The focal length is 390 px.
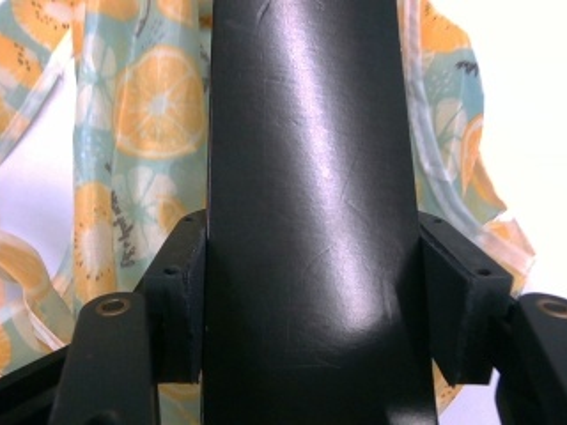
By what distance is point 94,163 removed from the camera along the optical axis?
157 millimetres

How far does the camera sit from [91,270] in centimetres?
14.6

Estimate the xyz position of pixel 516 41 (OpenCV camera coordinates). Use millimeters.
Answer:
(169, -124, 281)

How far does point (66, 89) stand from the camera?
21.0 centimetres

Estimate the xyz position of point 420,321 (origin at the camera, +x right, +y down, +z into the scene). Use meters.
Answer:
(0.030, 0.024, 0.085)

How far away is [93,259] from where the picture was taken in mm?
147

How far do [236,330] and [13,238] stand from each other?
11.7 cm

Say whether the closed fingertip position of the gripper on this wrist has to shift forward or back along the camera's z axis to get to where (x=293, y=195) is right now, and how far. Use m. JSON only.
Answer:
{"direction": "back", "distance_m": 0.023}

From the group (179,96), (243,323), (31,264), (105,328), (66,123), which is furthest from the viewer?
(66,123)

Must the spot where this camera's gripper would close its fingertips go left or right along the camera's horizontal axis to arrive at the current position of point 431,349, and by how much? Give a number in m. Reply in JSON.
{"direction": "right", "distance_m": 0.026}

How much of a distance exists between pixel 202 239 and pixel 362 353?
0.04 metres

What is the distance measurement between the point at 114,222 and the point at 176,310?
10.7cm

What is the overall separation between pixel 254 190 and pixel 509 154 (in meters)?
0.23

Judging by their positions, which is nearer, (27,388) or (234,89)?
(27,388)

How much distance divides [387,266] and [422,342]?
18 millimetres

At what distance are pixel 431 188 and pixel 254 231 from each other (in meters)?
0.10

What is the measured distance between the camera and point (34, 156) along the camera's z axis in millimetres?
196

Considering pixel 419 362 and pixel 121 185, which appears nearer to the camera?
pixel 419 362

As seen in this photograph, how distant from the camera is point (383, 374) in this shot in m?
0.08

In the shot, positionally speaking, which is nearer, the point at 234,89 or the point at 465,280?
the point at 465,280

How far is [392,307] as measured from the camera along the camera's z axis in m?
0.09

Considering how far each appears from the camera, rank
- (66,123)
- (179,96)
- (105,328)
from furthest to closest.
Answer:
1. (66,123)
2. (179,96)
3. (105,328)

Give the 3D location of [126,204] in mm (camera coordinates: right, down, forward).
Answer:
(-69, -4, 167)

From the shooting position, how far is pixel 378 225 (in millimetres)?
89

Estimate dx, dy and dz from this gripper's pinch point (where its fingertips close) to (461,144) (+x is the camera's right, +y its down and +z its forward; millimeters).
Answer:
(66, -34, 46)

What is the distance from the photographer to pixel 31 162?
0.639 feet

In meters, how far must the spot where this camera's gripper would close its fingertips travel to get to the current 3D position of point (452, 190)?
0.08
